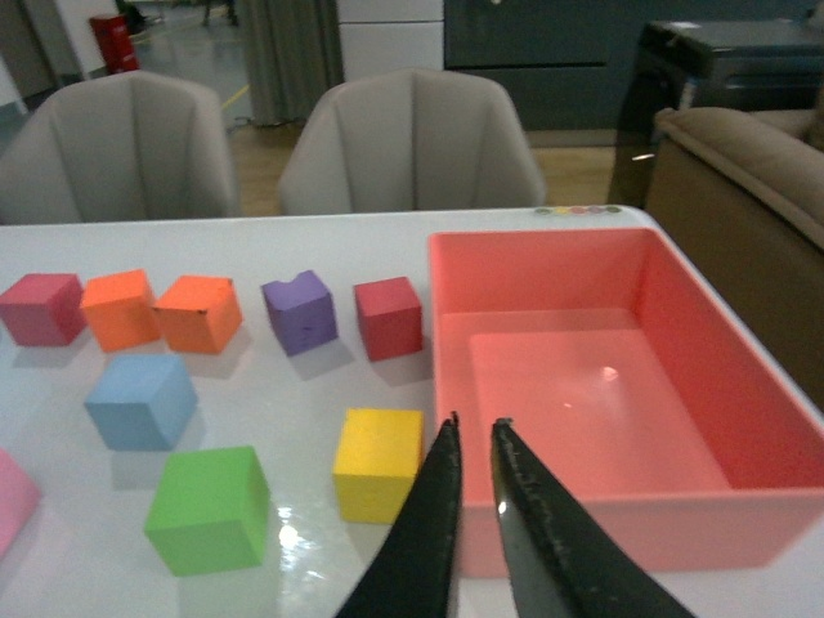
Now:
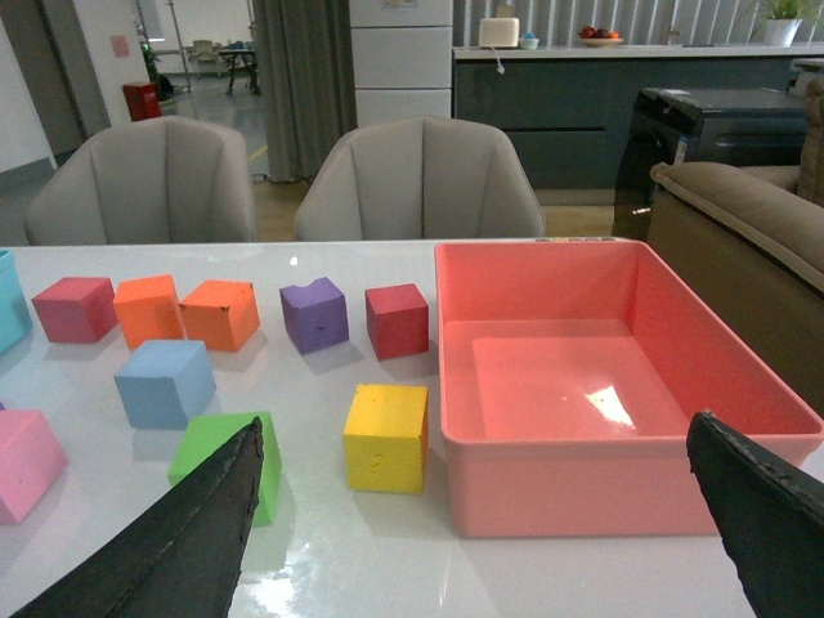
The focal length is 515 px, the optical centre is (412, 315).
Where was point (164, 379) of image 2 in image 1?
[138, 404]
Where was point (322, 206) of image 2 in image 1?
[307, 174]
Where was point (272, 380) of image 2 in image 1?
[257, 388]
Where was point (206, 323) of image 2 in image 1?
[183, 326]
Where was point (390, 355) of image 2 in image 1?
[382, 356]
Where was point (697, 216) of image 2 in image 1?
[702, 168]
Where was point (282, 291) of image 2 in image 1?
[264, 288]
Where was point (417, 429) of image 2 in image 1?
[411, 466]
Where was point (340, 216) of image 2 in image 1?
[326, 183]
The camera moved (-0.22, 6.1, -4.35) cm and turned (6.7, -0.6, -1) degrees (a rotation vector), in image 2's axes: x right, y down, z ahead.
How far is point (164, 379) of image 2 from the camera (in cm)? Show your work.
Same point in image 1: (138, 404)
Lens distortion: small
Corrected for the turn = (138, 404) rotated by (-6.7, 0.6, 1) degrees = (136, 462)
Disparity in y = 462 - 379 = 83 px
Pixels from centre = 462 - 315 = 147 px
Depth = (focal length × move down - pixels from centre × move ahead) / disparity = (515 × 6.1 - 147 × (-4.35)) / 83 = (3141.5 - (-639.45)) / 83 = 3780.95 / 83 = 45.6 cm
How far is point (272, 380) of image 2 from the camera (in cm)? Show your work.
Same point in image 1: (257, 388)
Lens distortion: small
Corrected for the turn = (257, 388) rotated by (-6.7, 0.6, 1) degrees = (257, 448)
Disparity in y = 448 - 380 = 68 px
Pixels from centre = 448 - 315 = 133 px
Depth = (focal length × move down - pixels from centre × move ahead) / disparity = (515 × 6.1 - 133 × (-4.35)) / 68 = (3141.5 - (-578.55)) / 68 = 3720.05 / 68 = 54.7 cm
